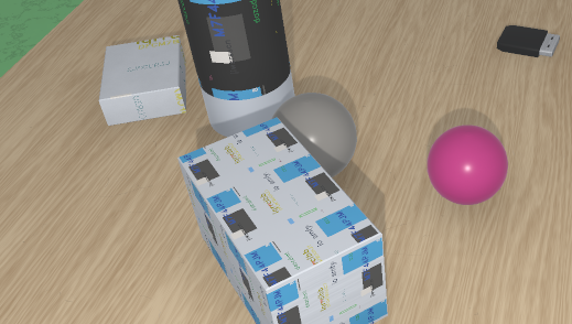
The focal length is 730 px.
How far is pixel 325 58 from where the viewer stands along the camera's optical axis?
26.99 inches

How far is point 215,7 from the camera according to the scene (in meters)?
0.53

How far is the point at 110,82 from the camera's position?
0.65 metres

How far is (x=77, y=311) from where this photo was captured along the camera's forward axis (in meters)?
0.49

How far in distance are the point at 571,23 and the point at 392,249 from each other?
1.091 feet

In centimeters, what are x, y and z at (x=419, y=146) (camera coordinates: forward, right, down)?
(57.3, 10.6, -1.3)

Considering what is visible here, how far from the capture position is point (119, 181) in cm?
59.0

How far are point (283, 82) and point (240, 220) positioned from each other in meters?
0.20

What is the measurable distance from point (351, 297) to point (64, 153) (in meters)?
0.31

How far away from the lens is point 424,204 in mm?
523

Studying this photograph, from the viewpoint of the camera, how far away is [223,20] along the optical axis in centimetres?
53.7

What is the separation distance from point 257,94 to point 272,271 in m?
0.22

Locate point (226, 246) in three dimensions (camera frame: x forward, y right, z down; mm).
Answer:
(444, -36, 51)

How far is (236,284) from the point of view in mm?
471
